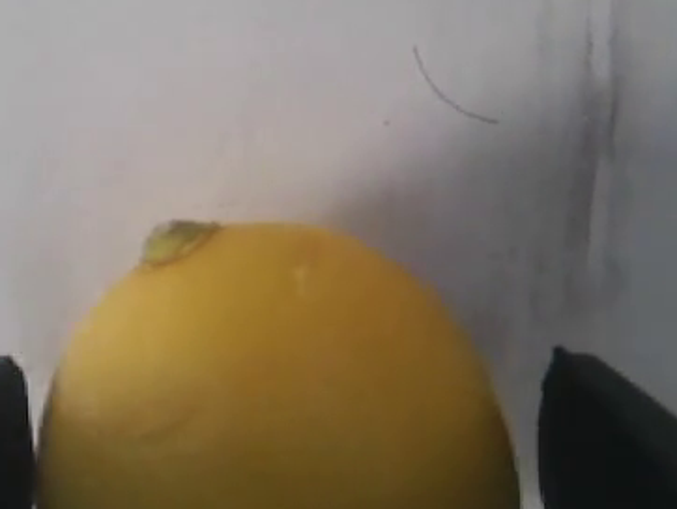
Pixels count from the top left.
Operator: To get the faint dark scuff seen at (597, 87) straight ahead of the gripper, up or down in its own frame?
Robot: up
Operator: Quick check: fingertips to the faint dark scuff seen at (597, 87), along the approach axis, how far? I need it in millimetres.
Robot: roughly 36 millimetres
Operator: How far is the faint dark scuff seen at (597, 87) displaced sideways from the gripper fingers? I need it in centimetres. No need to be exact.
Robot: right by 5 centimetres
